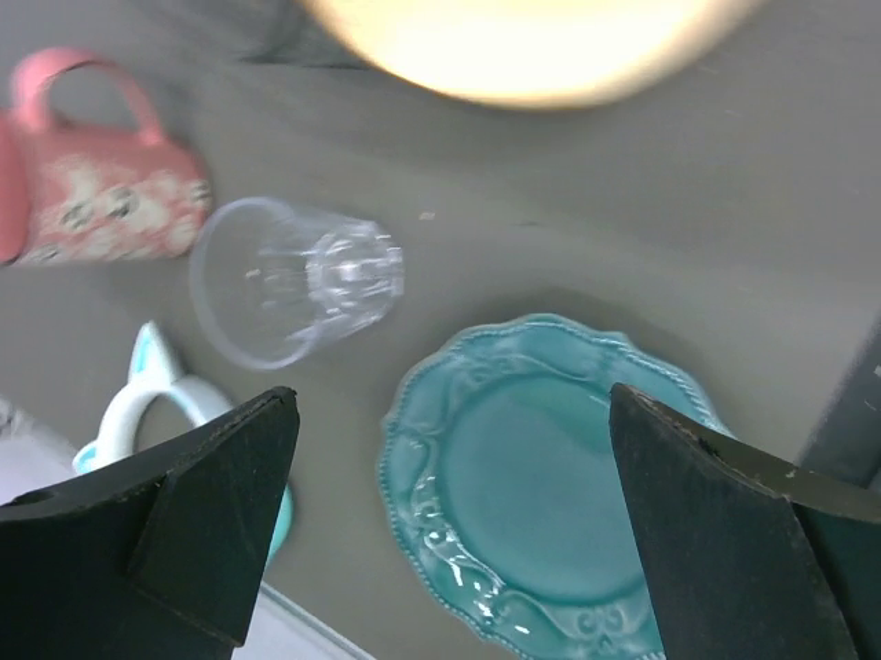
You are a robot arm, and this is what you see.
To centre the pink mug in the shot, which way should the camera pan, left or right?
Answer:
Left.
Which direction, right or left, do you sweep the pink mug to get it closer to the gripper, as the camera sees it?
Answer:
Right.
